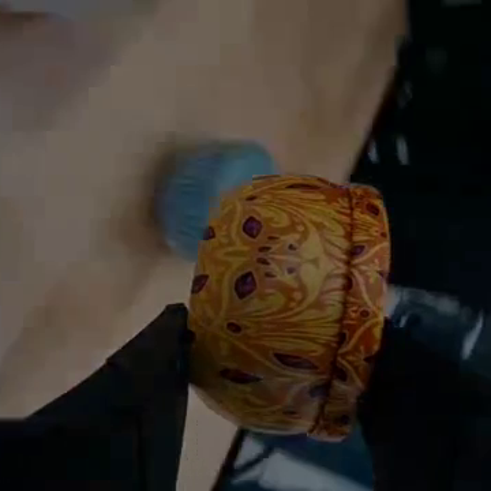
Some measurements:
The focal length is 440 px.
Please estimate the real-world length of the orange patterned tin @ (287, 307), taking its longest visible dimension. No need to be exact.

0.06 m.

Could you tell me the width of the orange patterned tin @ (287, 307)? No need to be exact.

0.04 m.

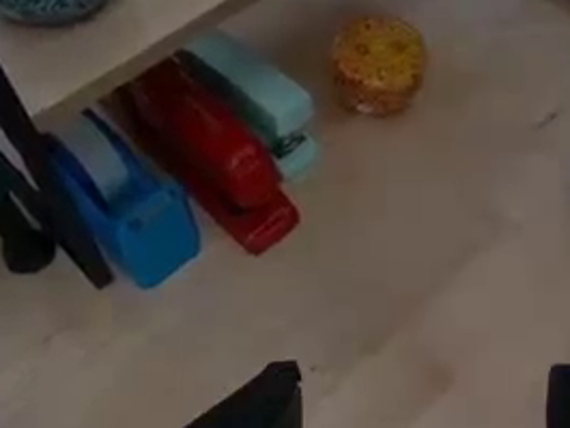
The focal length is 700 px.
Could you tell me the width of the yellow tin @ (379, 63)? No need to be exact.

0.06 m.

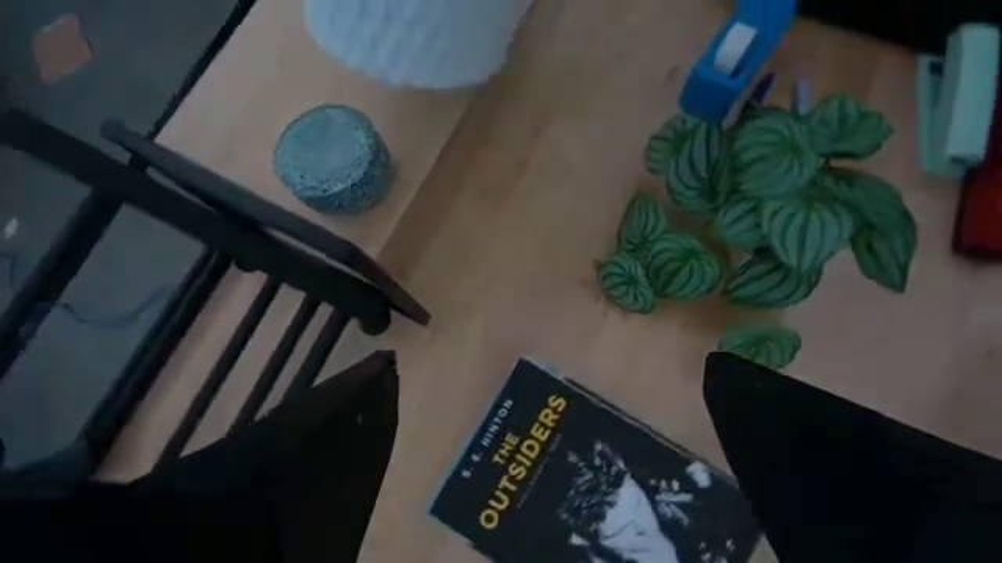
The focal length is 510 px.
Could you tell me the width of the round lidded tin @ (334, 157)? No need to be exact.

0.07 m.

